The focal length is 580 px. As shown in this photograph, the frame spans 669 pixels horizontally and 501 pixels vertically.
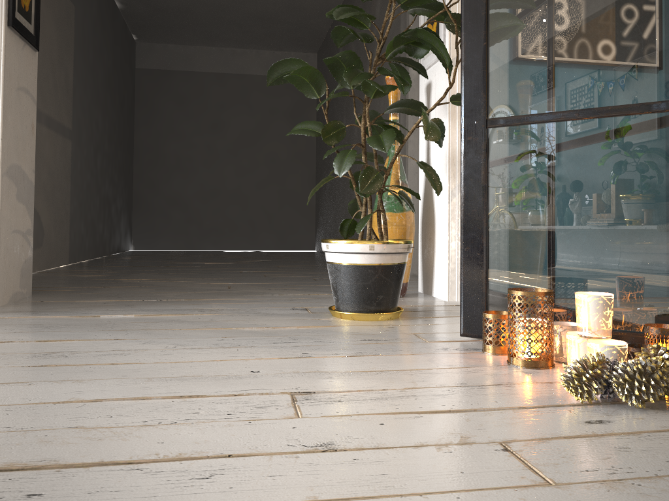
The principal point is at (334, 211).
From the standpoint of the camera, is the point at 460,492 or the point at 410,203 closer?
the point at 460,492

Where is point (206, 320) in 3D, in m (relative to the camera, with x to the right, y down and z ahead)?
(-0.46, 0.40, 2.09)

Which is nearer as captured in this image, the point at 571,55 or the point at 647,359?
the point at 647,359

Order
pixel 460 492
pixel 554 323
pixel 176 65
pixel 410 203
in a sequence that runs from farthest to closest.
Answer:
pixel 176 65
pixel 410 203
pixel 554 323
pixel 460 492

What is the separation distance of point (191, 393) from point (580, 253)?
1.08 meters

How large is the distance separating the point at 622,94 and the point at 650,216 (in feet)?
1.09

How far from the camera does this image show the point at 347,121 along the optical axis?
639cm

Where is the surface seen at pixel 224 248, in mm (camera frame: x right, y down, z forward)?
(-1612, 554, 8463)

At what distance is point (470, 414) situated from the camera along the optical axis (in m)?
1.06

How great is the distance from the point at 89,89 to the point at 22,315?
4036 millimetres

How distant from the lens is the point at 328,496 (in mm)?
725

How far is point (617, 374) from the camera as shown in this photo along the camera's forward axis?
1095mm

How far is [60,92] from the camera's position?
4702 millimetres

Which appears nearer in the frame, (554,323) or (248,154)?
(554,323)

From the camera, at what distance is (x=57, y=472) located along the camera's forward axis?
790 mm

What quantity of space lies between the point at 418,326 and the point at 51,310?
145cm

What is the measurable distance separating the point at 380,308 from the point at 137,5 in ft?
20.1

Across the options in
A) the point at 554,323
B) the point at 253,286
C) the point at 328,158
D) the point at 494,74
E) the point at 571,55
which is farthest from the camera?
the point at 328,158

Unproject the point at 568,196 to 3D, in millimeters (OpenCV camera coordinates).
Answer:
(650, -40, 1608)

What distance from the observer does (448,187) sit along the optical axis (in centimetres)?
273

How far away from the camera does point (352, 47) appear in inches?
243

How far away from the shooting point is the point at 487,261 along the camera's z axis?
1730mm

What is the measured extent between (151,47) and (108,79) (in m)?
2.03
